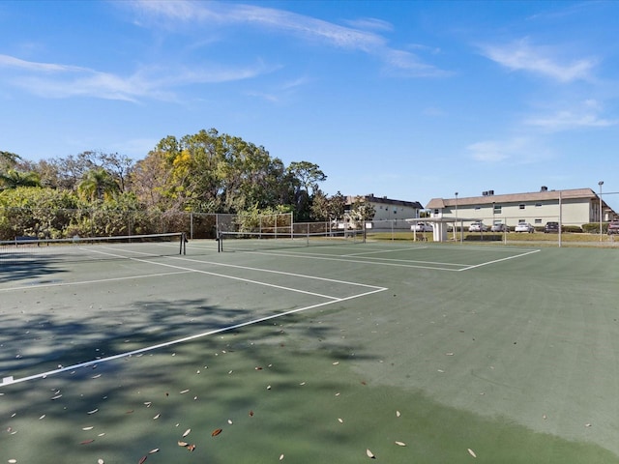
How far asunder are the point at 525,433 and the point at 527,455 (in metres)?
0.27

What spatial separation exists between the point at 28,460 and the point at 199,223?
98.1 ft

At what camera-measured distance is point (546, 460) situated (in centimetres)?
210

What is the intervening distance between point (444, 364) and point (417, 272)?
7.04m

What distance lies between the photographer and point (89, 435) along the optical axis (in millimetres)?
2342

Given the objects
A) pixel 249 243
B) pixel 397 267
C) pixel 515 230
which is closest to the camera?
pixel 397 267

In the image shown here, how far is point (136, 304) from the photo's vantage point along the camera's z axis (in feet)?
20.3

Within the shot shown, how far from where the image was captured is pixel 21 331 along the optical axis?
4625 mm

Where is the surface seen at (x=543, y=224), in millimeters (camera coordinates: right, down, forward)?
(30003, -932, 44312)

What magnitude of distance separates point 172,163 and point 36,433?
3764 cm

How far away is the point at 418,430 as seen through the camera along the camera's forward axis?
2.39 meters

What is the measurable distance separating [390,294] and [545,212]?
47.5 meters

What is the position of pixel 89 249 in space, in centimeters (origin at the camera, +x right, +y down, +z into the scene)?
(-1249, 102, 1958)

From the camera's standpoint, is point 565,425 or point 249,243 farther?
point 249,243

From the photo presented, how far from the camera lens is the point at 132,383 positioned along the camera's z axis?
3121mm

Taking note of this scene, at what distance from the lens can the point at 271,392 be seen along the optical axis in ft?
9.61

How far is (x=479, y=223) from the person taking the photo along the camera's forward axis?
154 ft

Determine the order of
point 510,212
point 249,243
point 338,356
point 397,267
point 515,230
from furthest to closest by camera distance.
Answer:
point 510,212, point 515,230, point 249,243, point 397,267, point 338,356

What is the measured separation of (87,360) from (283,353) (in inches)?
81.6

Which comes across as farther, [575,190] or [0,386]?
[575,190]

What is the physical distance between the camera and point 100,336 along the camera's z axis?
4.38 meters

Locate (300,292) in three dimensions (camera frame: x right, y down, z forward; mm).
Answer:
(-194, 1276, 7281)

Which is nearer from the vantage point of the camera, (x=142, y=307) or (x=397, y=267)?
(x=142, y=307)
